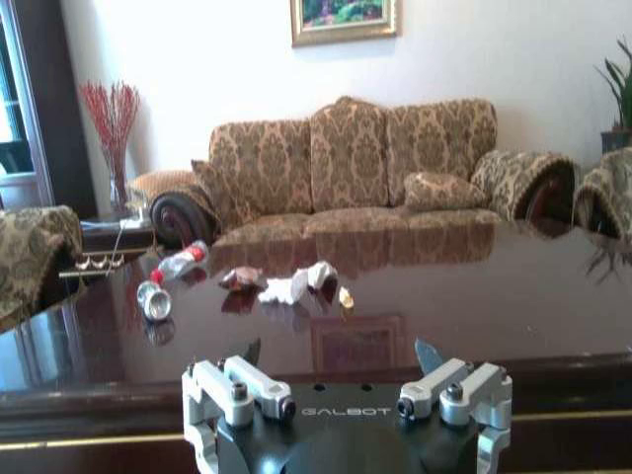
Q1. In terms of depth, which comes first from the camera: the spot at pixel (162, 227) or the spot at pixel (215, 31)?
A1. The spot at pixel (162, 227)

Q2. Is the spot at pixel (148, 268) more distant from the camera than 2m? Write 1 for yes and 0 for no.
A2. 0

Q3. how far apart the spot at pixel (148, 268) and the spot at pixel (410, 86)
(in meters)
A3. Around 2.08m

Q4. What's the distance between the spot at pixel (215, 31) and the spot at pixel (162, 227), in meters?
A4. Around 1.35m

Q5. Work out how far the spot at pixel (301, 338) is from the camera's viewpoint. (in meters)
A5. Around 0.62m

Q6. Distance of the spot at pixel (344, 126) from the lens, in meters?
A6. Around 2.24m

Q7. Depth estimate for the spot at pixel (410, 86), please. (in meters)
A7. Around 2.44m

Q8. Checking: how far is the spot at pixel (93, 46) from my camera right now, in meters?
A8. Around 2.52m

